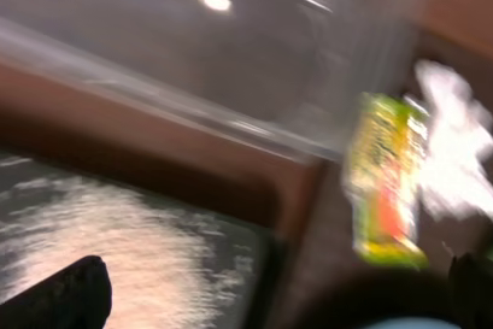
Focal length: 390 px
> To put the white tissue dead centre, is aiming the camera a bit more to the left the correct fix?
no
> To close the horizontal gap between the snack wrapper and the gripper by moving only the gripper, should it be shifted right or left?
right
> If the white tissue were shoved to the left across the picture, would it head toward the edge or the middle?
the middle
